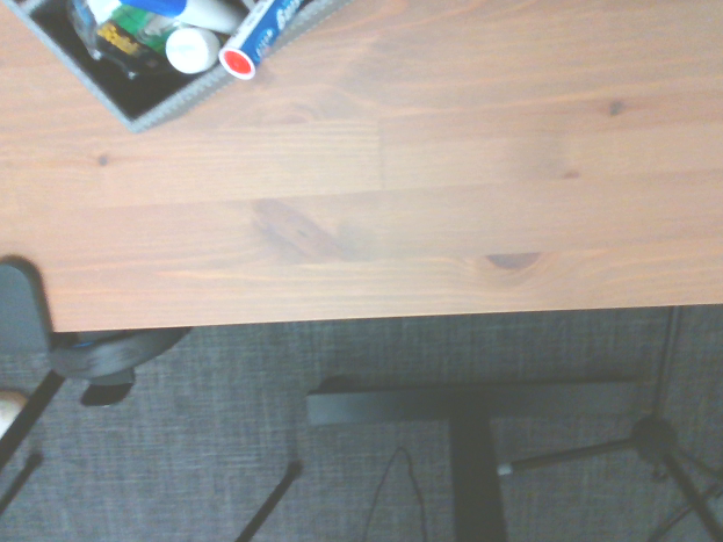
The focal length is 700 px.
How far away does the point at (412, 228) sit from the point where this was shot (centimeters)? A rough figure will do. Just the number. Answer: 46
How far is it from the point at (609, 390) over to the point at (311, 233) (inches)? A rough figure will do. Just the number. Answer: 34
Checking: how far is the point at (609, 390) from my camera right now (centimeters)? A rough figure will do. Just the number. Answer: 117
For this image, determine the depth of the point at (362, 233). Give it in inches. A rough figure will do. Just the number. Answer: 18
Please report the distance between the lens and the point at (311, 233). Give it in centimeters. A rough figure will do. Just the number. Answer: 46
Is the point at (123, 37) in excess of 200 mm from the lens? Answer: yes
